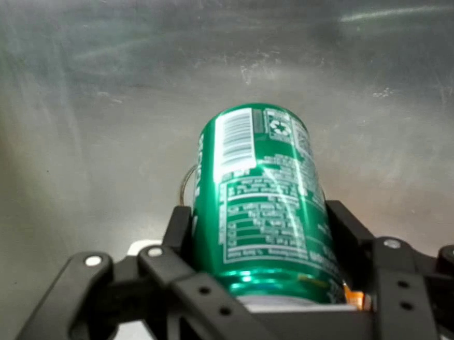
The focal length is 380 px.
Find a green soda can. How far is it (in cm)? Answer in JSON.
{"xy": [260, 196], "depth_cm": 13.7}
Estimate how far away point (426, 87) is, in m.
0.21
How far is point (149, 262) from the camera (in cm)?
11.6
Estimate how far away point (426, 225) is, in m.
0.26
